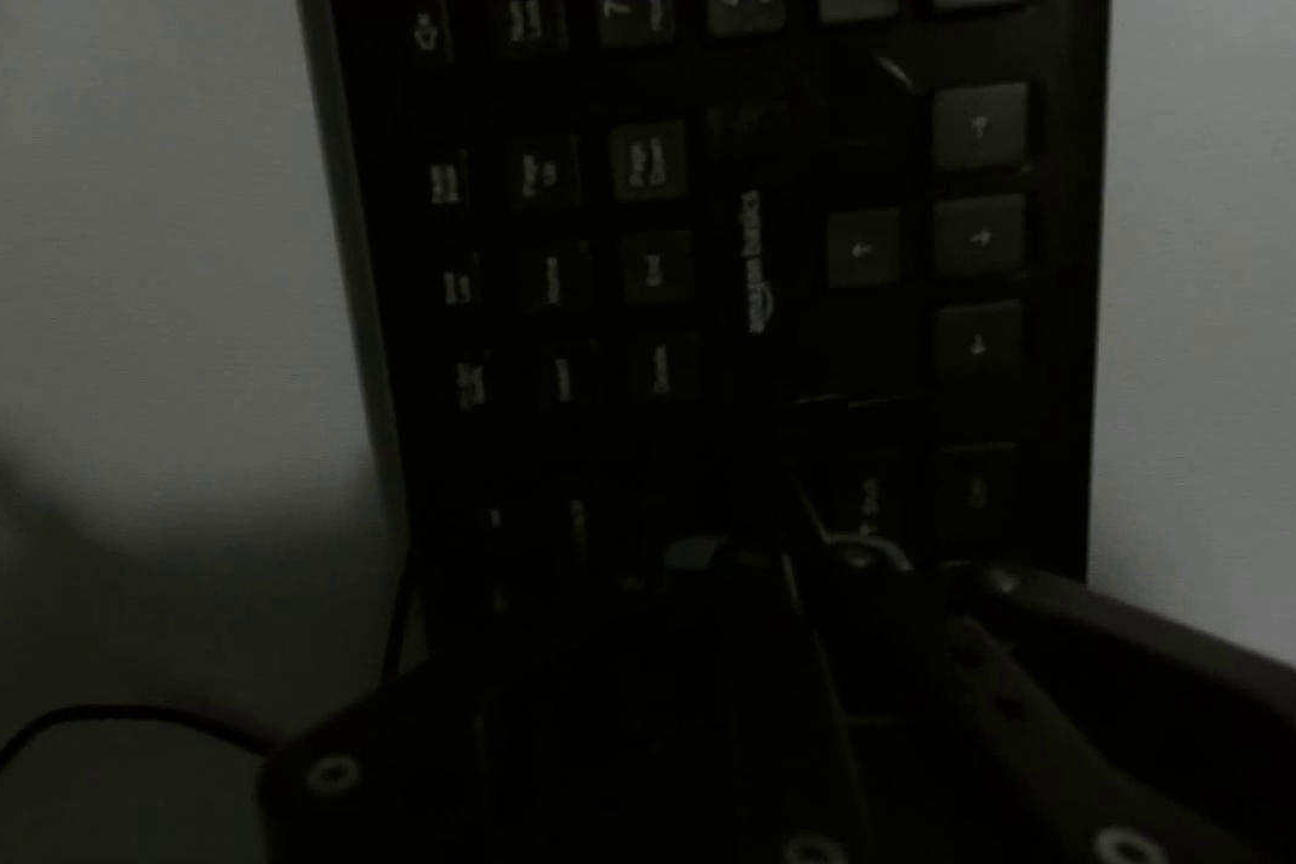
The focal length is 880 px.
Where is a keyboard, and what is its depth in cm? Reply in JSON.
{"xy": [720, 214], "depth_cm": 16.2}
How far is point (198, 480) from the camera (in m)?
0.22
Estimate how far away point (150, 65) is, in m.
0.19
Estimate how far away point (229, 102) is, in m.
0.19
